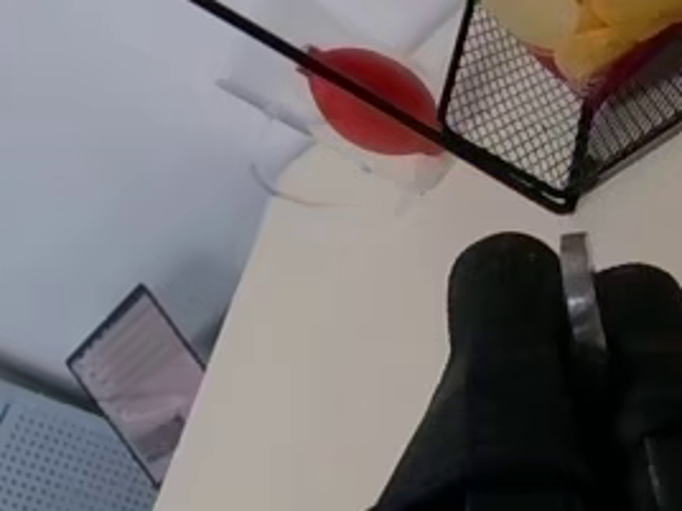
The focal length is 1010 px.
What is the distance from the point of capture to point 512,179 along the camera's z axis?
14.91 inches

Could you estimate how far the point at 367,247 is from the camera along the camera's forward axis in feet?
1.944

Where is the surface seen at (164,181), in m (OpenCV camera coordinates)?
(-0.166, -0.071, 0.986)

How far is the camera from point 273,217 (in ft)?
2.786

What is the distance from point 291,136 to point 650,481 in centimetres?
79.4

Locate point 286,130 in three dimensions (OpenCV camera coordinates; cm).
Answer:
(-4.3, -10.4, 84.6)

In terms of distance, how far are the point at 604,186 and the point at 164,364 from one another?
80.1cm

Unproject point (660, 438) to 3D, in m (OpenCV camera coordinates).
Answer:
(0.022, 0.013, 0.068)

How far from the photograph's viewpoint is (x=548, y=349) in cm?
8.0

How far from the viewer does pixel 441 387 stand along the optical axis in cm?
8.1

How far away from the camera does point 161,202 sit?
3.362ft

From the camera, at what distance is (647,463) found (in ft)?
0.216

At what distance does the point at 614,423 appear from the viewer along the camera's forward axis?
0.239 feet

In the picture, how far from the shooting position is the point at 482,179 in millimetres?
485
